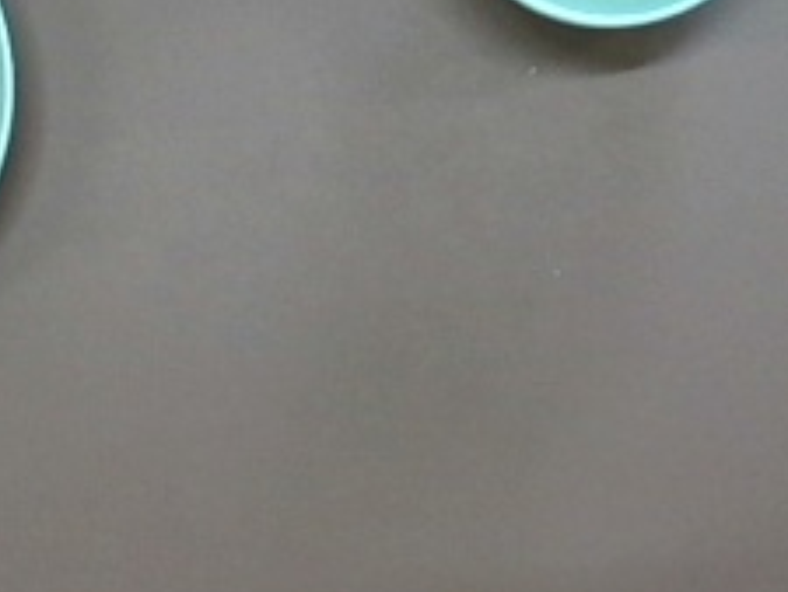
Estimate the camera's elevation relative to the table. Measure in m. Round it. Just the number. 0.57
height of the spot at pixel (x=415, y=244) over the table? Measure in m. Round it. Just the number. 0.00
